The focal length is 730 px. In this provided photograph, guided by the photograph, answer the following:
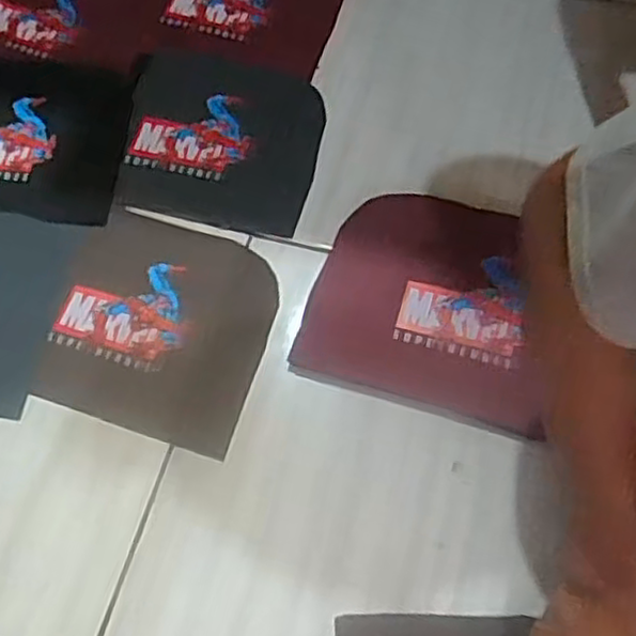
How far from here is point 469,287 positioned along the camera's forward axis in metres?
0.66

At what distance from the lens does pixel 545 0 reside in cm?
84.8

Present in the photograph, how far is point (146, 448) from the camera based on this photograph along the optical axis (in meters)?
0.62

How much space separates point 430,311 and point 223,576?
283 mm

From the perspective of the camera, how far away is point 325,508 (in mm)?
595

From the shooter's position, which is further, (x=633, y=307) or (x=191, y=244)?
(x=191, y=244)

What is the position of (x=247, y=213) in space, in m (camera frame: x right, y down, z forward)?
(-0.070, -0.104, 0.717)

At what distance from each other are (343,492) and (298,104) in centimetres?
41.2

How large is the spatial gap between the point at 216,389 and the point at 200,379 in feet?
0.06

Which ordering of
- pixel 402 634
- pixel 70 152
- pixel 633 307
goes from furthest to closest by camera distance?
pixel 70 152 > pixel 402 634 > pixel 633 307

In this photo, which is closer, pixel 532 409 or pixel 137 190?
pixel 532 409

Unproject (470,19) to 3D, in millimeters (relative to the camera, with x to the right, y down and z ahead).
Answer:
(179, -350, 851)

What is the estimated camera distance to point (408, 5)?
0.85 m

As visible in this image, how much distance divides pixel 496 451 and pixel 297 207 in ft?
0.99

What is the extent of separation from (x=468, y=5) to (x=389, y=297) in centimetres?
41.6

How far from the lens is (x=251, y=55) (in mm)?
821

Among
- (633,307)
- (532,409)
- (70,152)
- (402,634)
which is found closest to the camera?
(633,307)

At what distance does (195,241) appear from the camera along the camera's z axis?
27.74 inches

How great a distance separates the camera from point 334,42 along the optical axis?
0.84m

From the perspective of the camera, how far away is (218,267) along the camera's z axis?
0.69 m

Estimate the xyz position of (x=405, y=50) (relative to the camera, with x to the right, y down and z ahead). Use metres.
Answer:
(0.101, -0.310, 0.840)

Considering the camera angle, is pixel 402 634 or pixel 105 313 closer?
pixel 402 634

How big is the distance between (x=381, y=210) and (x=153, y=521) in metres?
0.35
